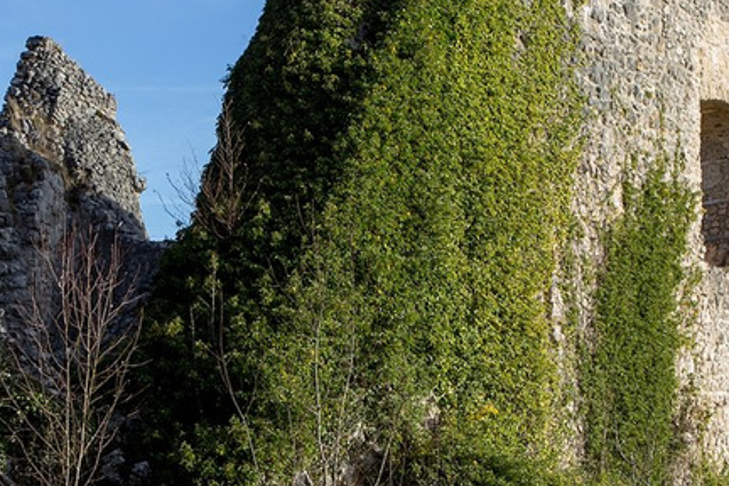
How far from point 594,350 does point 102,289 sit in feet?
17.6

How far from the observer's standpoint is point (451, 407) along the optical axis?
392 inches

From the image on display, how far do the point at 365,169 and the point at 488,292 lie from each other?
166 centimetres

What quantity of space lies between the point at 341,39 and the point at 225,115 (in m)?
1.27

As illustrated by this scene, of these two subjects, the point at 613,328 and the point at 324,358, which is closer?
the point at 324,358

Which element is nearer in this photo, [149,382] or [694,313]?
[149,382]

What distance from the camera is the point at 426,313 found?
9.91m

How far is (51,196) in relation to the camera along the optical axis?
36.3 feet

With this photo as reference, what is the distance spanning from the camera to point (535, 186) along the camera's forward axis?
11.3 metres

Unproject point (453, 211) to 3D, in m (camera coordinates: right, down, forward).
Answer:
(0.79, -0.28, 10.38)

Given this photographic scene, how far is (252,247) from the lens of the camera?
9525 mm

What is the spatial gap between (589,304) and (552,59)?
2555mm

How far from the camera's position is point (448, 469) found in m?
9.36

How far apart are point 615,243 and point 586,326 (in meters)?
1.10

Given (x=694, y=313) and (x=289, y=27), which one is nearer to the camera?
(x=289, y=27)

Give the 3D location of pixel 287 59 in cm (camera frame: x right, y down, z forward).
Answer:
(-70, -166, 1037)

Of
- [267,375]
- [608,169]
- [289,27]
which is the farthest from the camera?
[608,169]

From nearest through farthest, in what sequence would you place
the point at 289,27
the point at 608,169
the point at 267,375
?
the point at 267,375, the point at 289,27, the point at 608,169

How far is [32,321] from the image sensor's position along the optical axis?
9.49 m

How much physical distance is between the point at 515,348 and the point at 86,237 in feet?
15.5

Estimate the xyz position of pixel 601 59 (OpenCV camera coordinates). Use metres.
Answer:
(2.60, -2.01, 12.69)

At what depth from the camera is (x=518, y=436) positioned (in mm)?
10395

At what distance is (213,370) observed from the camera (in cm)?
901
